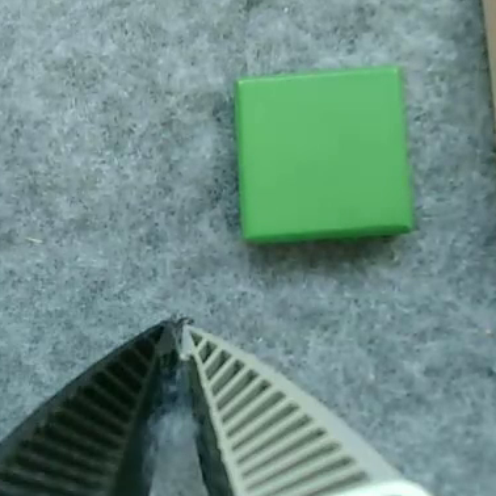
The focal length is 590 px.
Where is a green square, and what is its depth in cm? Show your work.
Position in the image: (324, 155)
Opposite edges: (238, 159), (407, 150)
Span in pixels = √((407 - 238)² + (159 - 150)²) = 169 px
Actual span ≈ 3.4 cm
Depth = focal length · actual span / span in pixels = 590 · 3.4 / 169 = 11.9 cm
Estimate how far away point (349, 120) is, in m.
0.122
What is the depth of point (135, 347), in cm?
11.8
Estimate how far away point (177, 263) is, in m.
0.133
